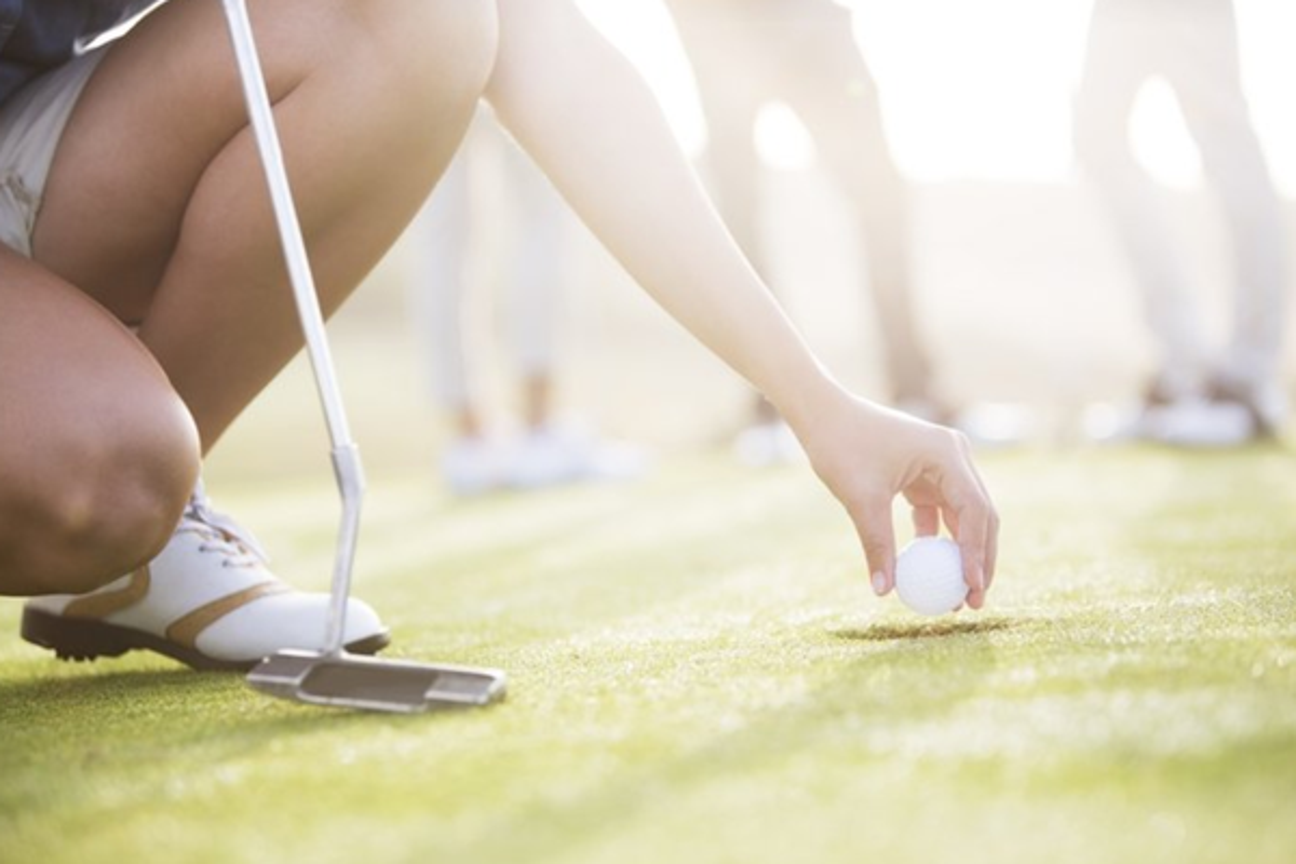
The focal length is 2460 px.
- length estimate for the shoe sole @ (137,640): 0.8 feet
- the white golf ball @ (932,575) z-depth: 4.7 feet
